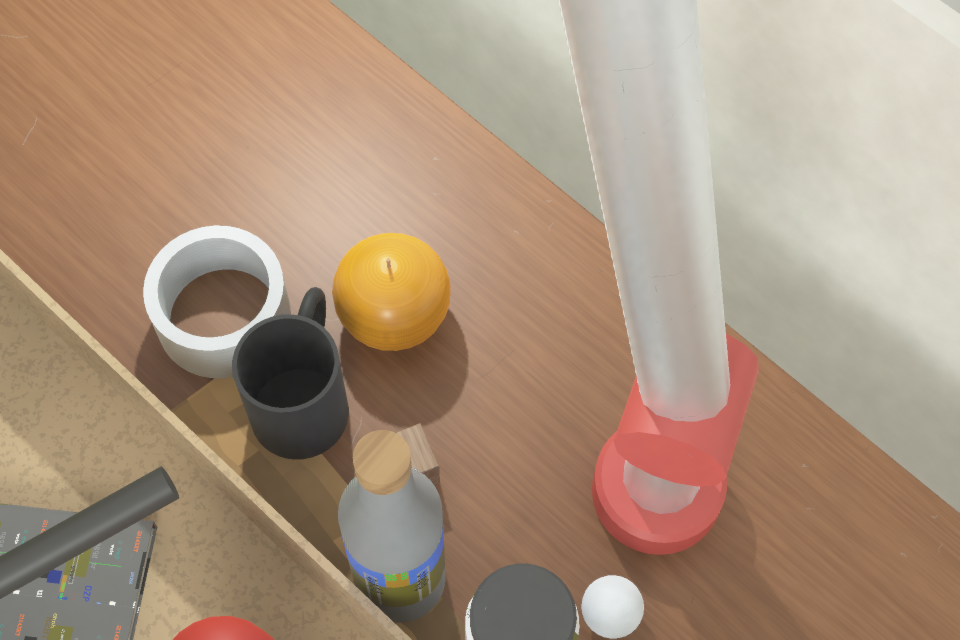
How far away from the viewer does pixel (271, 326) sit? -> 38.3 in
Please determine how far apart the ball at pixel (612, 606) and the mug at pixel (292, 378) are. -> 10.8 in
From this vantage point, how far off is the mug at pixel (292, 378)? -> 40.9 in
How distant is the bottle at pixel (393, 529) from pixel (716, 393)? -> 7.6 in
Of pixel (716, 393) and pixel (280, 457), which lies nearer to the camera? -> pixel (716, 393)
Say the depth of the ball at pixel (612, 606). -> 37.0 in
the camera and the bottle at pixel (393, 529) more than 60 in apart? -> no
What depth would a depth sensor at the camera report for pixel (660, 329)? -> 29.0 in
